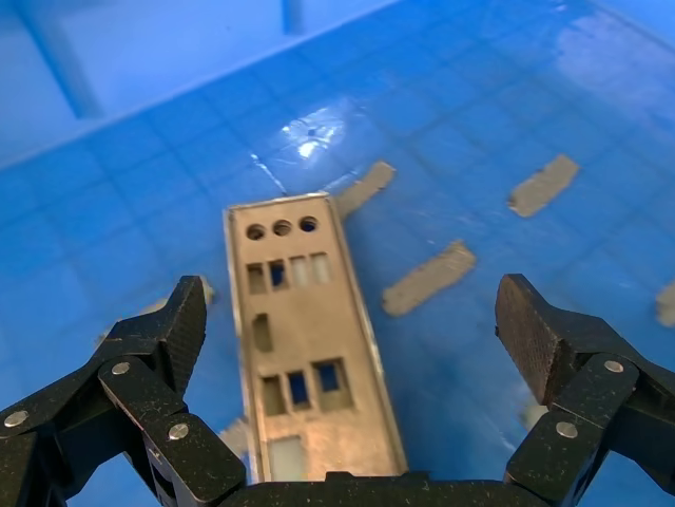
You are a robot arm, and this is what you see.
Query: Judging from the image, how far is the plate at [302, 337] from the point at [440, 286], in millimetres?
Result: roughly 60 mm
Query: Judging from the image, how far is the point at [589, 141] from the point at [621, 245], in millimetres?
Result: roughly 61 mm
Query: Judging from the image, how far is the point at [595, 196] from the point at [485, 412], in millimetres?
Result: roughly 116 mm
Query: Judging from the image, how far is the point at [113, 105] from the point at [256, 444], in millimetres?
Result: roughly 170 mm
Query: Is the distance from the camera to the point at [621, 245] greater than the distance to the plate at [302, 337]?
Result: yes
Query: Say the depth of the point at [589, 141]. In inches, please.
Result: roughly 9.1 in
